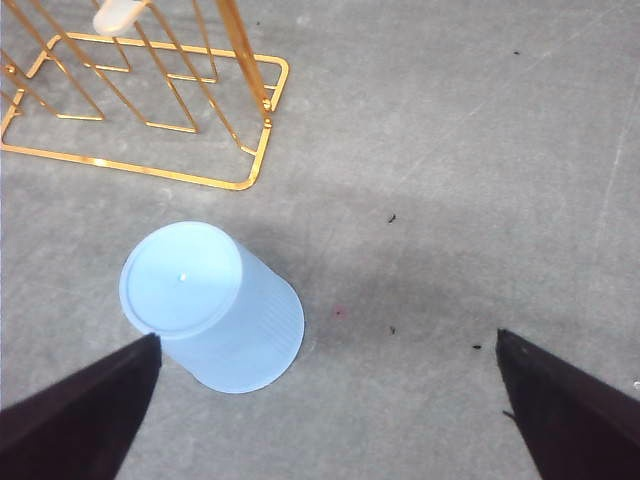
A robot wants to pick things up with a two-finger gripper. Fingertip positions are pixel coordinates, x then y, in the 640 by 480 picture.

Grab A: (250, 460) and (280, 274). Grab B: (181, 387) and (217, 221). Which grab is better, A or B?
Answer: B

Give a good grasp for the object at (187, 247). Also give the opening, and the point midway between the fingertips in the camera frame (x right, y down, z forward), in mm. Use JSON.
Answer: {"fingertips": [[161, 370], [267, 245]], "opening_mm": 79, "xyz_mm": [-56, 33, 228]}

